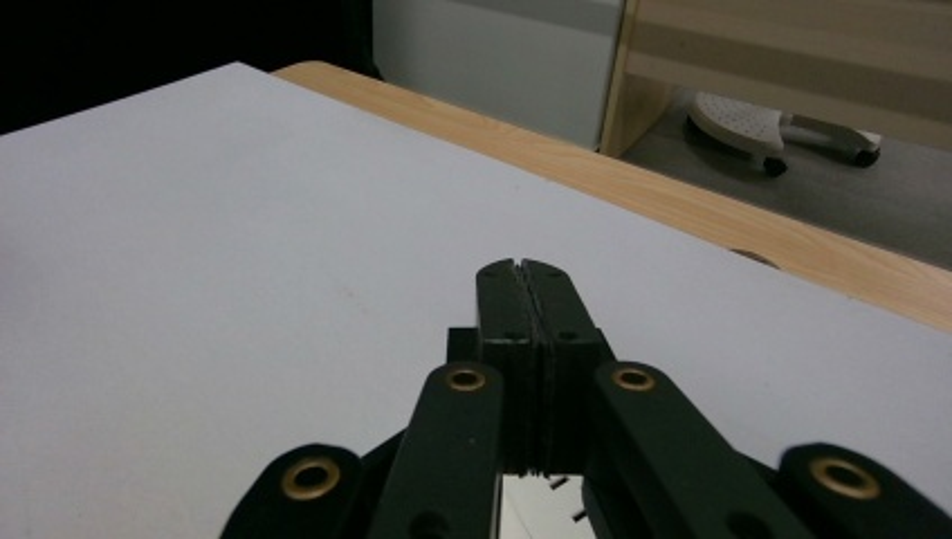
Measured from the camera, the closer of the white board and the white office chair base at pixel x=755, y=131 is the white board.
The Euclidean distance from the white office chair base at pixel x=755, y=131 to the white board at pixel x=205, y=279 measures 1747 mm.
